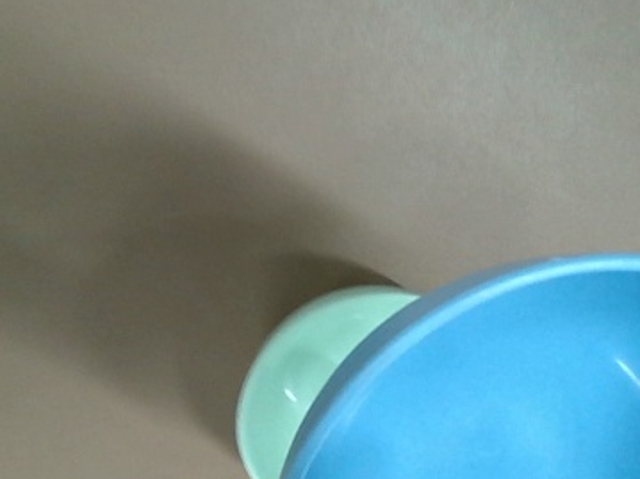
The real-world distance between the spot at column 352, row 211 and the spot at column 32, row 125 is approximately 6in.
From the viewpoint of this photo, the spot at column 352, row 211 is 14in away.
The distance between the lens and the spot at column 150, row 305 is 14in.
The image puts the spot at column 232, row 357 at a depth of 15in.
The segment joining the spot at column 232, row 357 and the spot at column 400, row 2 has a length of 8in.
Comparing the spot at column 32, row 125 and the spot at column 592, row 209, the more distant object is the spot at column 592, row 209.
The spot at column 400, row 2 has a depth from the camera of 13in.
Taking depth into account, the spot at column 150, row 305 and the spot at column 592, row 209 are 9in apart.
